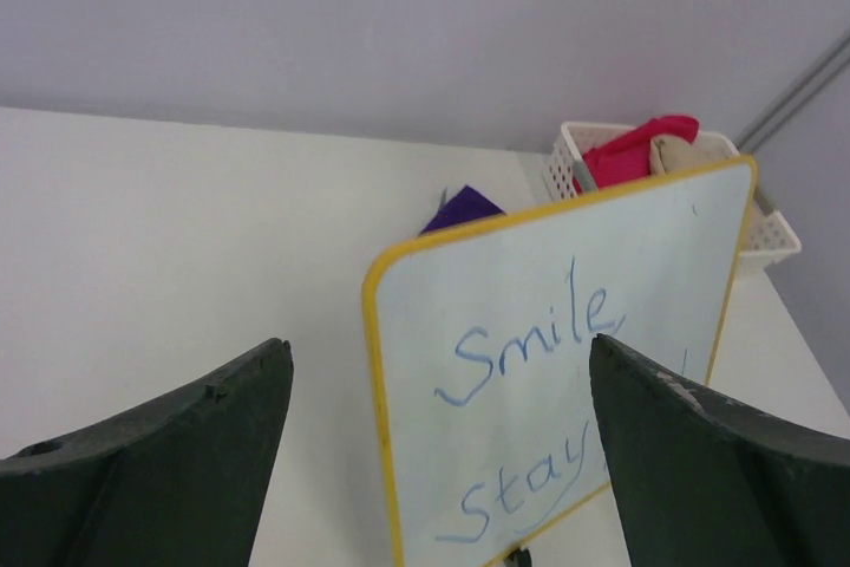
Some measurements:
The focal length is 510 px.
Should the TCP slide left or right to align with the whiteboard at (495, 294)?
Right.
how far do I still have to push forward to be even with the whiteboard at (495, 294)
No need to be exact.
10 cm.
